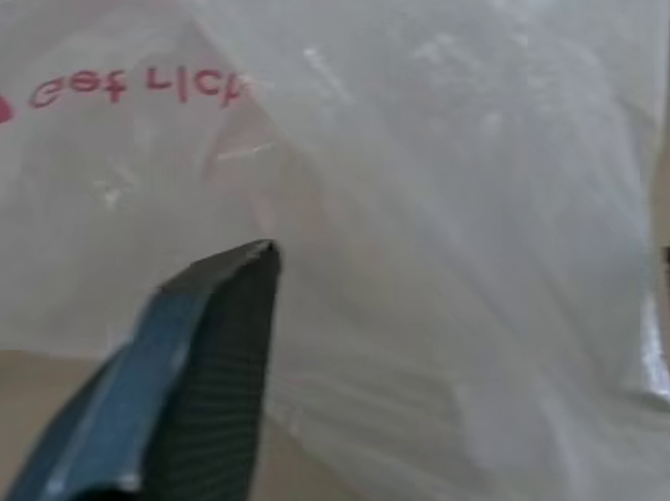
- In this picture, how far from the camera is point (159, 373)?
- roughly 6.9 cm
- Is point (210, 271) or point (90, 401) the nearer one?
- point (90, 401)
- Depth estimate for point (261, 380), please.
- roughly 9.5 cm
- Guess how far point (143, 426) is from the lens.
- roughly 6.5 cm
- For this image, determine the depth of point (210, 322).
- roughly 7.8 cm
